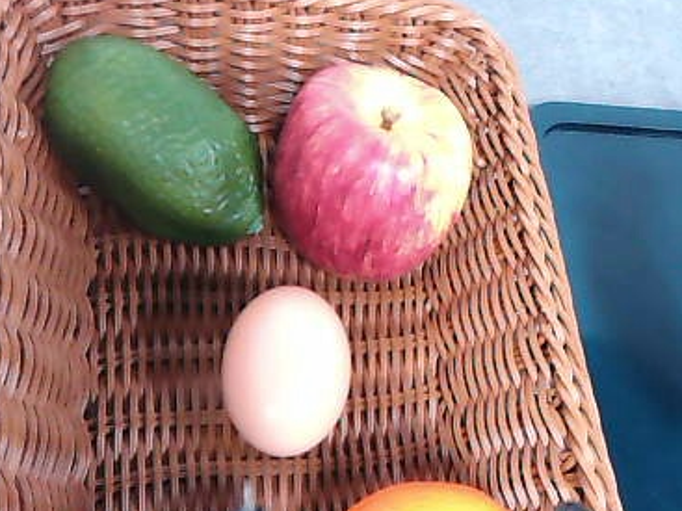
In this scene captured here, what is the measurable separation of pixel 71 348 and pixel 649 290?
25.1 centimetres

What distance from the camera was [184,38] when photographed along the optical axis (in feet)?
1.086

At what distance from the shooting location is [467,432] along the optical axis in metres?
0.312

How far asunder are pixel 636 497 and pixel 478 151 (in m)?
0.157

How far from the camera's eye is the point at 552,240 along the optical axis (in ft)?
1.009

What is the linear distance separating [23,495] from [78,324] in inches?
2.81

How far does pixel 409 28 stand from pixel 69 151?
13.7 centimetres

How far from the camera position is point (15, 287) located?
26.5 cm

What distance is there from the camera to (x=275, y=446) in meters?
0.274

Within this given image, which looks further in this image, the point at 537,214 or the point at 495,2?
the point at 495,2

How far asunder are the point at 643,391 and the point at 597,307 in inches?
1.67

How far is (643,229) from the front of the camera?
398 mm

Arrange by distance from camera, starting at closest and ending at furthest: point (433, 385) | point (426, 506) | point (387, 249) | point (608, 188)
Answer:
point (426, 506) → point (387, 249) → point (433, 385) → point (608, 188)

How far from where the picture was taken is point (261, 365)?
0.276m

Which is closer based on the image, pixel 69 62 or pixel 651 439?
pixel 69 62

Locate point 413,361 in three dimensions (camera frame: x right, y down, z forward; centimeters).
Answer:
(2.9, 4.2, 33.1)

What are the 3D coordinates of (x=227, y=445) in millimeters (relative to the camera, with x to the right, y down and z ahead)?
(-40, 67, 300)

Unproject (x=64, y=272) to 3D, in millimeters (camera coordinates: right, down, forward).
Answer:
(-93, 6, 298)

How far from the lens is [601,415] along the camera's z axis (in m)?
0.348

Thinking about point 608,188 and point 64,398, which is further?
point 608,188

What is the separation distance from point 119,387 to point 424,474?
115 mm

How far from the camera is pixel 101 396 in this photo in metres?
0.297

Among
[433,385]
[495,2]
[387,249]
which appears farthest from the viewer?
[495,2]
